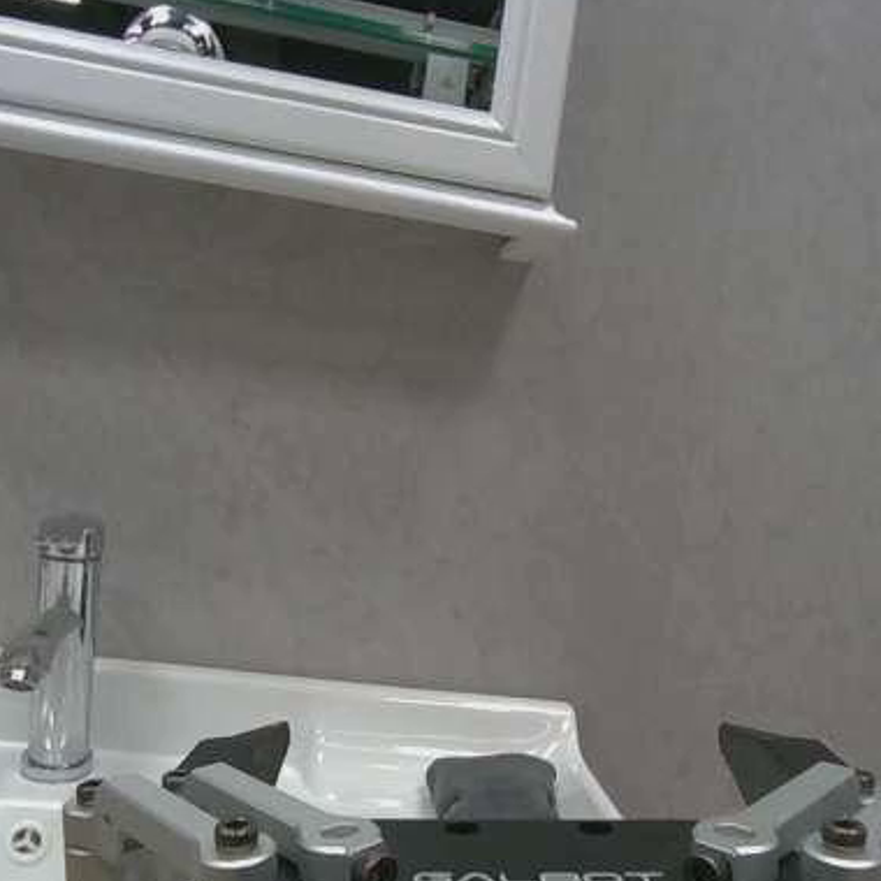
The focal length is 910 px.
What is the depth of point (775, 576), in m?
0.819
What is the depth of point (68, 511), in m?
0.716
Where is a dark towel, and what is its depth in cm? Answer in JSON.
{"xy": [494, 782], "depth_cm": 64.5}
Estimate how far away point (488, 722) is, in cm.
76.1
